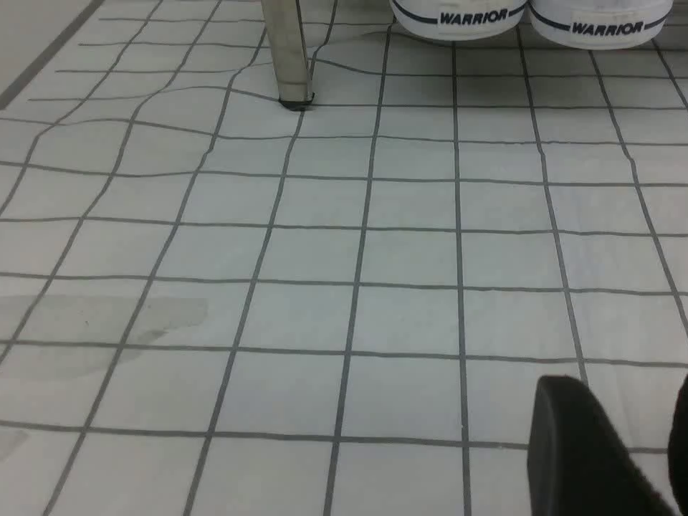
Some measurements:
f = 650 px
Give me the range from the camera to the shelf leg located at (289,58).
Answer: 39.2 cm
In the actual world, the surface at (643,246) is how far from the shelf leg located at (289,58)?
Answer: 22.7 cm
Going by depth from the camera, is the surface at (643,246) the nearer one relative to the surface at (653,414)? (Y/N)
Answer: N
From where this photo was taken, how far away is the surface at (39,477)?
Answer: 24.1 cm
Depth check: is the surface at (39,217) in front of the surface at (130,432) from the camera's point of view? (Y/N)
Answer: N
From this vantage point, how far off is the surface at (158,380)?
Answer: 26.9 cm
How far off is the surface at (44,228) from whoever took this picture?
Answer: 34.2 cm
